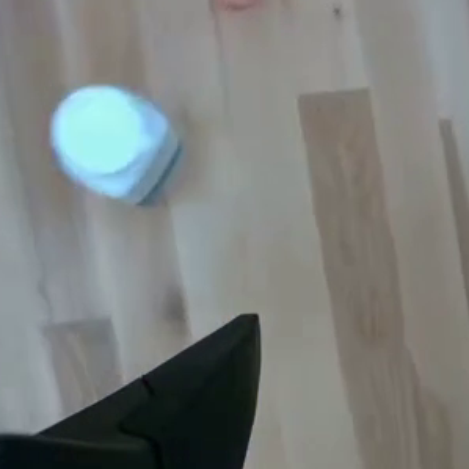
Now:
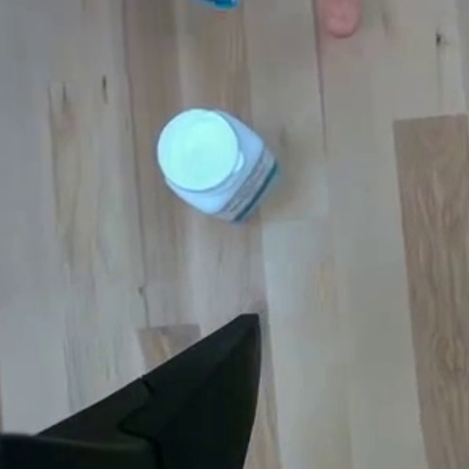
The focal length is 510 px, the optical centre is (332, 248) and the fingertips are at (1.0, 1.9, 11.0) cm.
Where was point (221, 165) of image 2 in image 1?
[126, 147]
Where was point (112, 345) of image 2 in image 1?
[10, 346]
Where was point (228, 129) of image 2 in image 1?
[130, 109]
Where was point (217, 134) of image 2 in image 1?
[119, 114]
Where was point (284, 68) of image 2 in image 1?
[181, 41]
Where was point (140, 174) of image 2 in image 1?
[22, 158]
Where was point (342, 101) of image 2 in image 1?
[244, 76]
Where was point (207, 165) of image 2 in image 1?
[111, 147]
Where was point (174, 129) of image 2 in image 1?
[71, 110]
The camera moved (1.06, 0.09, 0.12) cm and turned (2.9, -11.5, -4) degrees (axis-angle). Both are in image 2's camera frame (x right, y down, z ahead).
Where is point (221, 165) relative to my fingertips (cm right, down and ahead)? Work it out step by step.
Match in image 1: (126, 147)
Lens distortion: small
With the camera's turn undone = (126, 147) rotated by (-2.9, 11.5, 4) degrees = (245, 169)
Shift in x = 245 - 221 = 24 px
Pixels from centre = 245 - 332 = -87 px
Depth = (focal length * move right - pixels from centre * move ahead) / shift = (510 * 1.06 - (-87) * 0.12) / 24 = (540.6 - (-10.44)) / 24 = 551.04 / 24 = 23.0 cm
Right of the camera = (x - centre x) * depth / focal length = (221 - 332) * 23.0 / 510 = -5.0 cm
Down from the camera = (y - centre y) * depth / focal length = (165 - 248) * 23.0 / 510 = -3.7 cm
From the fingertips = (right, down, depth) - fingertips = (-5.0, -3.7, 23.0) - (1.0, 1.9, 11.0) = (-6.0, -5.6, 12.0) cm
Would closing now pinch that exact spot? no
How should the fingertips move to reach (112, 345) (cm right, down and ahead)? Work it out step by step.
Match in image 1: (10, 346)
Lens distortion: small
With the camera's turn undone = (10, 346) rotated by (-2.9, 11.5, 4) degrees = (130, 345)
Shift in x = 130 - 112 = 18 px
Pixels from centre = 130 - 332 = -202 px
Depth = (focal length * move right - pixels from centre * move ahead) / shift = (510 * 1.06 - (-202) * 0.12) / 18 = (540.6 - (-24.24)) / 18 = 564.84 / 18 = 31.4 cm
Right of the camera: about -13.7 cm
Down from the camera: about 6.1 cm
From the fingertips = (right, down, depth) - fingertips = (-13.7, 6.1, 31.4) - (1.0, 1.9, 11.0) = (-14.7, 4.2, 20.4) cm
Would closing now pinch that exact spot? no
